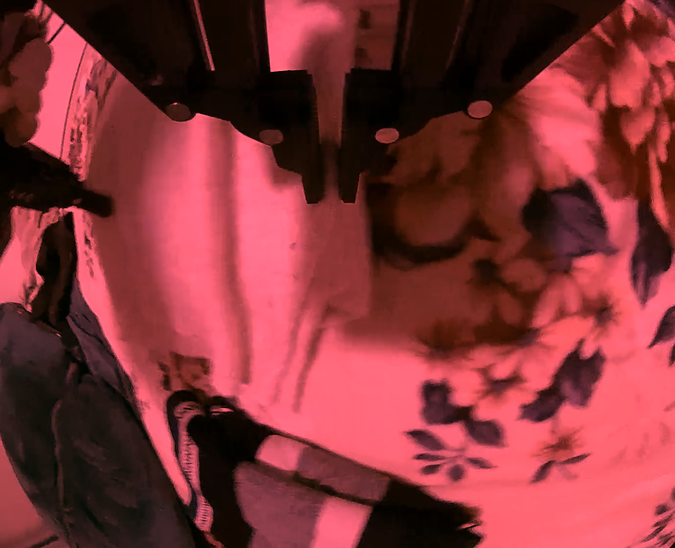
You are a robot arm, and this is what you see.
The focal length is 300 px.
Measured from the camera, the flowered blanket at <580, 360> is 11.3 cm away.
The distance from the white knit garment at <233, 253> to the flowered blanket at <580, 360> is 22.8 cm.
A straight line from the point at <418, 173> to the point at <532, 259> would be 7.1 cm long.
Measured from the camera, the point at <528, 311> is 12.6 cm away.
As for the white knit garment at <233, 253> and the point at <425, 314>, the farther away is the white knit garment at <233, 253>.
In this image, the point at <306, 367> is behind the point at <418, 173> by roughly 5.8 cm.
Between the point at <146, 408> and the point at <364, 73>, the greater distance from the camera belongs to the point at <146, 408>.
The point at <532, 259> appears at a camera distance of 12.1 cm.
